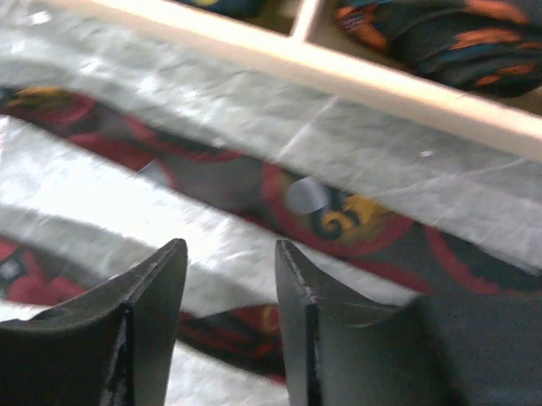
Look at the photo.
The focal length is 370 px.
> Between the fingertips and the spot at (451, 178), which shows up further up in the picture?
The spot at (451, 178).
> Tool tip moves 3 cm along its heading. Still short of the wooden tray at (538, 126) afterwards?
No.
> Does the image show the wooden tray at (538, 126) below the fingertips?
No.
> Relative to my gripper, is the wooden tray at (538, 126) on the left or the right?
right
